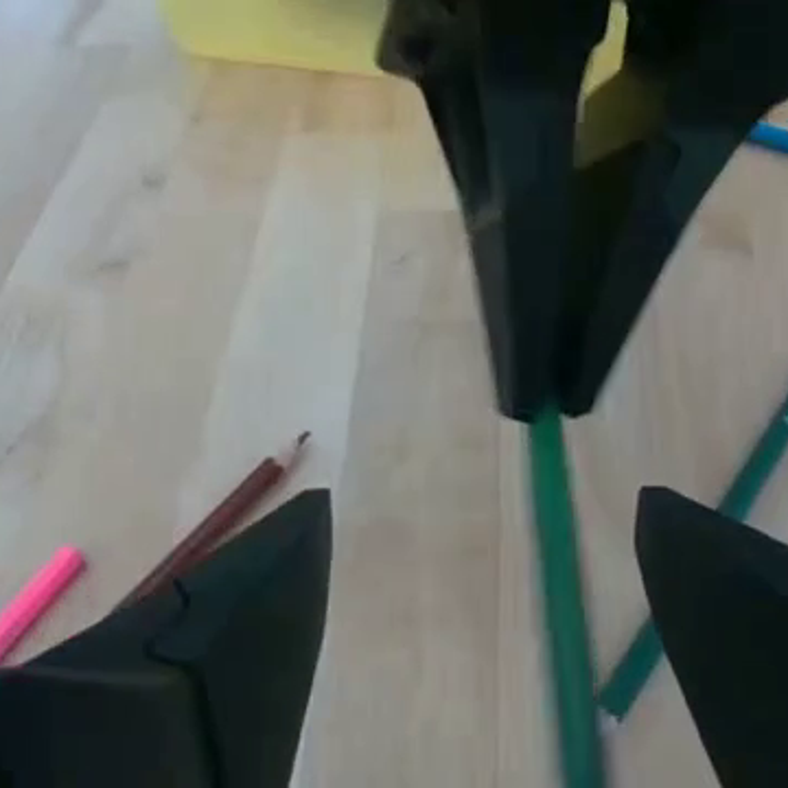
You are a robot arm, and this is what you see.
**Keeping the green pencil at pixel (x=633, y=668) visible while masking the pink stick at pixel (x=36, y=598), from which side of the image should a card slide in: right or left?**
left

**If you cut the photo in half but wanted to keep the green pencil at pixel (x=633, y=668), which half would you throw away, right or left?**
left

